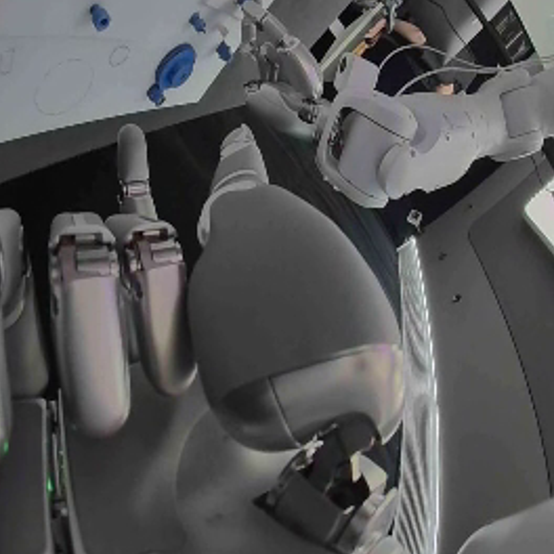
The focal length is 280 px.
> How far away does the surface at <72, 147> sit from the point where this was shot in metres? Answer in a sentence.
The depth is 0.27 metres.
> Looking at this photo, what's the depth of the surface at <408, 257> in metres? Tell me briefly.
Roughly 3.15 metres.
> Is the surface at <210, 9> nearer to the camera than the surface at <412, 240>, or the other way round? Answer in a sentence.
The surface at <210, 9> is in front.
